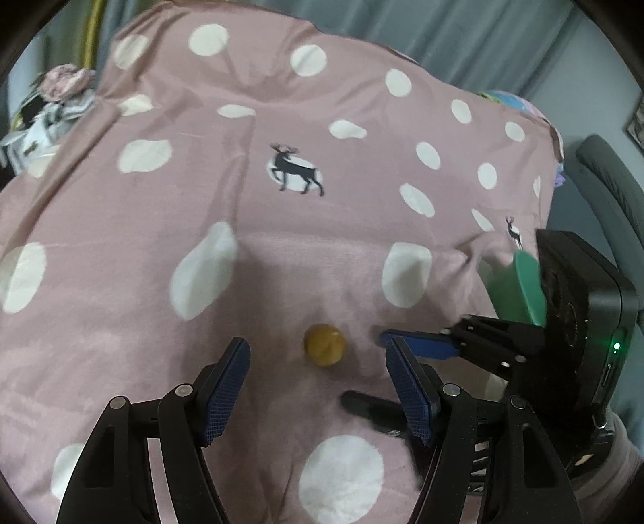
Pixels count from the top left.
(1) Which horizontal direction does the pink spotted cloth at (157,241) take toward the yellow fruit at (325,344) in this image, right or left?
Solution: right
(2) With the yellow fruit at (325,344) as the fixed target, is the pink spotted cloth at (157,241) moved down or up in the image?
Solution: down
(3) Is the yellow fruit at (325,344) wider than 0.01 metres across? Reply YES or NO.
Solution: YES
